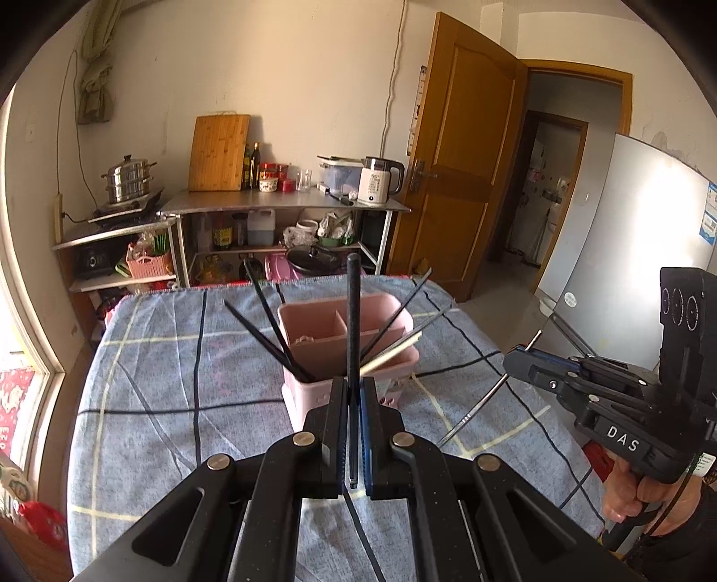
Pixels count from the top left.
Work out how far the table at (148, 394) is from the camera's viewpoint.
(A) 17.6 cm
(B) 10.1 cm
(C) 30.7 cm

(C)

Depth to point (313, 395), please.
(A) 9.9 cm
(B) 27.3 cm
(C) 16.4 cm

(B)

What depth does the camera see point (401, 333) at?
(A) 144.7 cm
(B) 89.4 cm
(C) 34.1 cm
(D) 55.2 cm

(C)

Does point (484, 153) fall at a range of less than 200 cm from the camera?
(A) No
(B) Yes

(B)

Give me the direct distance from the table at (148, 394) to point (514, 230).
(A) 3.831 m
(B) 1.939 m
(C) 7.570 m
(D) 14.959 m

(A)

